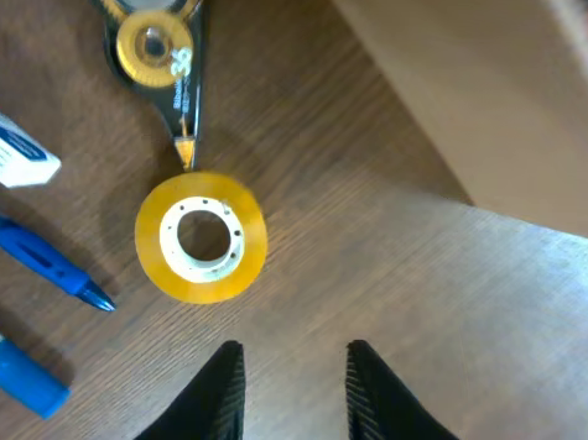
From this photo, how wide is the yellow tape roll @ (198, 281) in centimetres? Just the number.

5.3

Range to the yellow tape roll @ (198, 281) in centimetres? Just the number.

16.9

So how far away from us is the blue pen @ (15, 237) in this picture in centimetres? Just the number.

16.4

